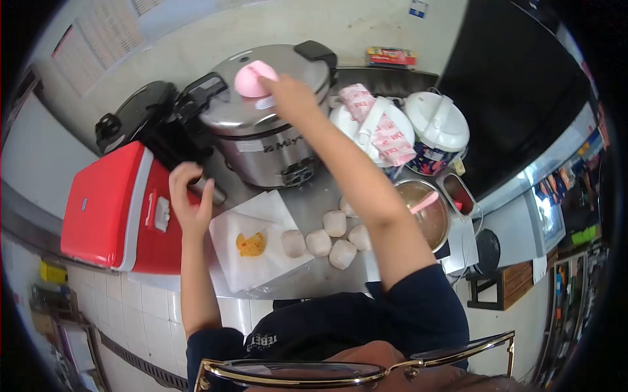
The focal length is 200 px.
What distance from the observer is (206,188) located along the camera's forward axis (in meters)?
0.290

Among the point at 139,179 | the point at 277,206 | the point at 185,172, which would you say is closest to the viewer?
the point at 185,172

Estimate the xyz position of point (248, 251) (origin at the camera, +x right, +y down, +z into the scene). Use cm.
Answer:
(-18.0, 16.8, 59.2)

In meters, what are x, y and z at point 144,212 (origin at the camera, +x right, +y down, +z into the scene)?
(-0.385, 0.036, 0.363)

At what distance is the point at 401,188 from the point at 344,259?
11.49 inches

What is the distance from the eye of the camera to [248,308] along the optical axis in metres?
1.250

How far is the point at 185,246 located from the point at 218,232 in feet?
1.166

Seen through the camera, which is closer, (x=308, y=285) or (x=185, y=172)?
(x=185, y=172)

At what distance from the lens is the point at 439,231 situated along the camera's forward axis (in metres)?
0.552

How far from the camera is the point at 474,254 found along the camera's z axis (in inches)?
20.98

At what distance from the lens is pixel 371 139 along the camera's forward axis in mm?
463

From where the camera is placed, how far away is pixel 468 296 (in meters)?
1.048

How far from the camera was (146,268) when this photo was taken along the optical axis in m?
0.336

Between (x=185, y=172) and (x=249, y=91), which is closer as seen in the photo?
(x=185, y=172)

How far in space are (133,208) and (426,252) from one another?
0.556m

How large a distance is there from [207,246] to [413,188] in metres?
0.720

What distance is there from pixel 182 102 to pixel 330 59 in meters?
0.391

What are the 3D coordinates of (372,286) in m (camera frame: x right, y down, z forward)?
(0.094, 0.126, 0.256)

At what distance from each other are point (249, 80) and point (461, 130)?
619 mm

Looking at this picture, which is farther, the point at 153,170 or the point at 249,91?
the point at 153,170

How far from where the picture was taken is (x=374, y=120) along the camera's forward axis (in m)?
0.471

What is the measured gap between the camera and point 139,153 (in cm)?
35.2

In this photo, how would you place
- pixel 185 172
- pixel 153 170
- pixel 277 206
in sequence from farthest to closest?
pixel 277 206 > pixel 153 170 > pixel 185 172
